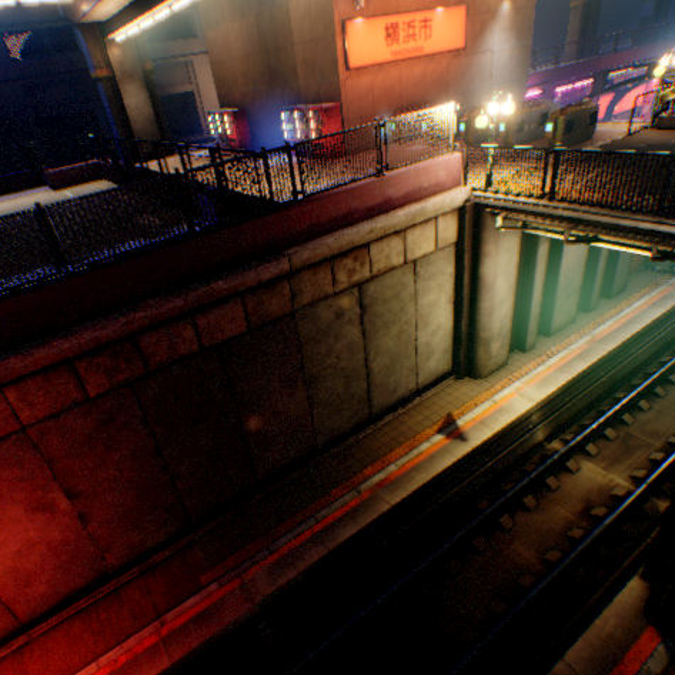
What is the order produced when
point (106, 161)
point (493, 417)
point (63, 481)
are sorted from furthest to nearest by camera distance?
1. point (106, 161)
2. point (493, 417)
3. point (63, 481)

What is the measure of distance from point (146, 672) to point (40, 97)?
3797cm

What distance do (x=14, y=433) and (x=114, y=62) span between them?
24376mm

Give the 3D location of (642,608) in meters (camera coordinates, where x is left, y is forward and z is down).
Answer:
(-5.88, 9.07, 5.27)

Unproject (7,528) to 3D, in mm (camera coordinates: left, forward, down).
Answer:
(6591, 8547, 3828)

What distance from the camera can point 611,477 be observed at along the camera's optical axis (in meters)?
13.4

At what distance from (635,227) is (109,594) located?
1441 centimetres

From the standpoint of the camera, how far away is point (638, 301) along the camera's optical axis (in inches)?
753

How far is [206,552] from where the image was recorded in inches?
430

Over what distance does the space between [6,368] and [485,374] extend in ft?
44.5

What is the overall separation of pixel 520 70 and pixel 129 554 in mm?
27601

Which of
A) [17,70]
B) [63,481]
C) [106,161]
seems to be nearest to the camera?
[63,481]

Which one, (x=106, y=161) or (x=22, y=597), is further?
(x=106, y=161)

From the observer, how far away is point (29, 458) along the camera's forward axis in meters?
8.33

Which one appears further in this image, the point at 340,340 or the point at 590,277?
the point at 590,277

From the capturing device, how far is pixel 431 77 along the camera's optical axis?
21377 mm

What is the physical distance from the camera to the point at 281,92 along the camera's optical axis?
22.0 m

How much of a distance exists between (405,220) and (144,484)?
902 centimetres

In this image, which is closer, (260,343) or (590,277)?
(260,343)

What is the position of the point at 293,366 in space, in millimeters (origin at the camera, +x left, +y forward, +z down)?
(1157, 11584, 750)

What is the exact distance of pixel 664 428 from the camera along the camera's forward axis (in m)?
14.8

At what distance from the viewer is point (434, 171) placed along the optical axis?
1243 centimetres

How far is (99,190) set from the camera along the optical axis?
69.5 ft
